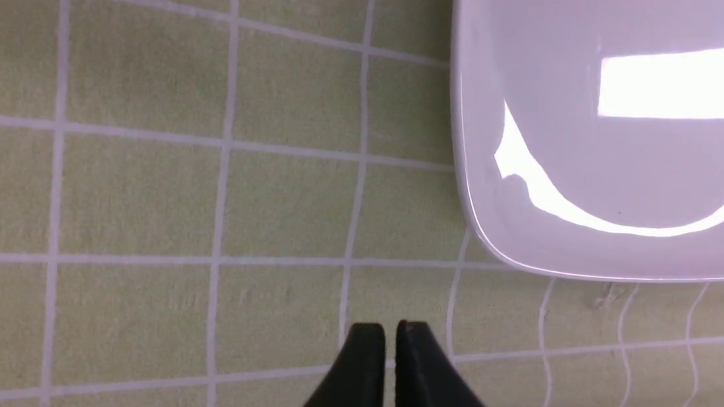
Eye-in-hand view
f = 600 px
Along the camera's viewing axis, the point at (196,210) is 20 centimeters out.
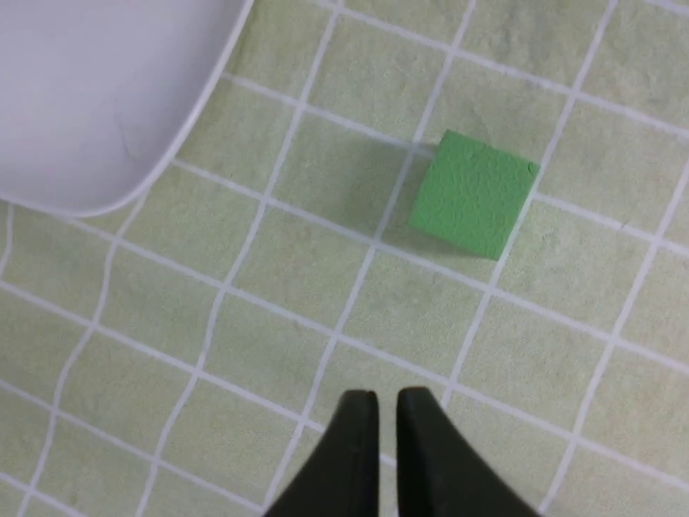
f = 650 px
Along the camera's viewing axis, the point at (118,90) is 27 centimeters out.
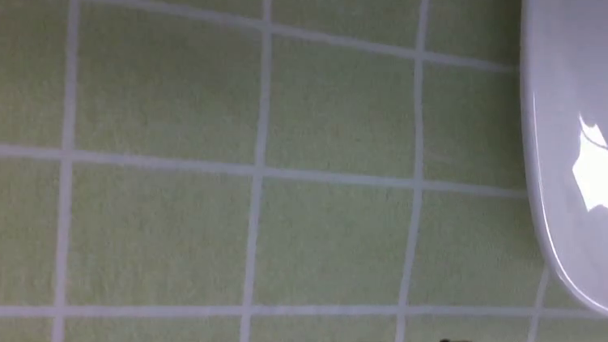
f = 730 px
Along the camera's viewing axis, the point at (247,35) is 21 centimeters out.
